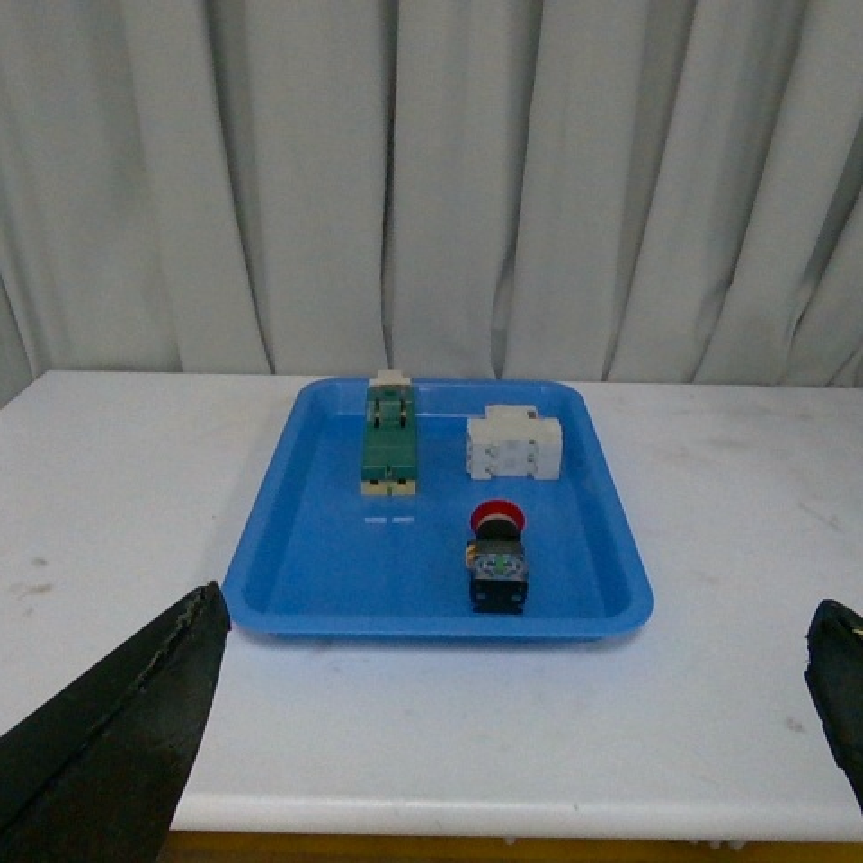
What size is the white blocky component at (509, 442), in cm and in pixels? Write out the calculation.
Physical span ≈ 7.5 cm
Edges: (468, 442), (561, 442)
Span in the image = 561 - 468 = 93 px
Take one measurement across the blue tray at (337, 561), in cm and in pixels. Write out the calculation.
Physical span ≈ 25.9 cm
Edges: (253, 506), (622, 511)
Span in the image = √((622 - 253)² + (511 - 506)²) = 369 px
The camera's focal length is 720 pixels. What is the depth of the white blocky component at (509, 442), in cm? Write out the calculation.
Depth = focal length × physical span / span in the image = 720 × 7.5 / 93 = 58.1 cm
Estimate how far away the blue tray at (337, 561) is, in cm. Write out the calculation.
Depth = focal length × physical span / span in the image = 720 × 25.9 / 369 = 50.5 cm
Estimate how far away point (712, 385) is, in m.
0.751
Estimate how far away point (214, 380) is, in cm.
73.6
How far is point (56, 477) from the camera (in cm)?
58.7
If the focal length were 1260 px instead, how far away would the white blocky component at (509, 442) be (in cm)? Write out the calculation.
Depth = focal length × physical span / span in the image = 1260 × 7.5 / 93 = 101.6 cm
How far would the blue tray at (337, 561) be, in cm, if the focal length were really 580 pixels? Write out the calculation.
Depth = focal length × physical span / span in the image = 580 × 25.9 / 369 = 40.7 cm
